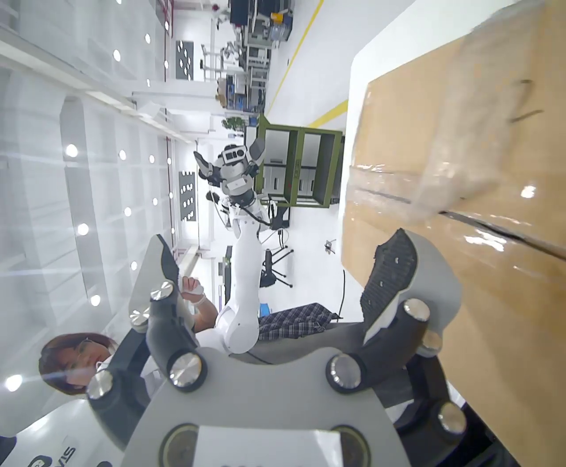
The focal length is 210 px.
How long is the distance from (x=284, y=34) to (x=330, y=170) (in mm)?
3412

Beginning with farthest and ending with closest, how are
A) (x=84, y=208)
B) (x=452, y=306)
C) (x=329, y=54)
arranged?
1. (x=84, y=208)
2. (x=329, y=54)
3. (x=452, y=306)

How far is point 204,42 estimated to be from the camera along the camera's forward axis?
4.955 meters

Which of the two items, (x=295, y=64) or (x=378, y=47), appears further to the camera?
(x=295, y=64)

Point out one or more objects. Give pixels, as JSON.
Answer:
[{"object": "lifted tape", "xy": [460, 176]}]

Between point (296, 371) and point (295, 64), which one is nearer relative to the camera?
point (296, 371)

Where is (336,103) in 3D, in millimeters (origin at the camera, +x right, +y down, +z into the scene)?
(598, -1185, 1946)

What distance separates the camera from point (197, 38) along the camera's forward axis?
4.945 m

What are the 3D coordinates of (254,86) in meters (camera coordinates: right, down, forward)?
(-0.450, -3.376, 4.894)

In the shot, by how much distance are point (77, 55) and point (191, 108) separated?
90.11 inches

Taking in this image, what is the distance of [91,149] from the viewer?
3.833 m

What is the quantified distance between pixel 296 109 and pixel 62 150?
388.9 centimetres

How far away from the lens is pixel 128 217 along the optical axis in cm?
479.8

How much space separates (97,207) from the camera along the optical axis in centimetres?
405.2

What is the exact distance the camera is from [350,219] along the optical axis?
290 millimetres

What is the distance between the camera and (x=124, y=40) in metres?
3.952

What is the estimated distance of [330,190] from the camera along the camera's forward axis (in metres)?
1.767

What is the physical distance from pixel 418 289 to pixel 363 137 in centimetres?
23.2
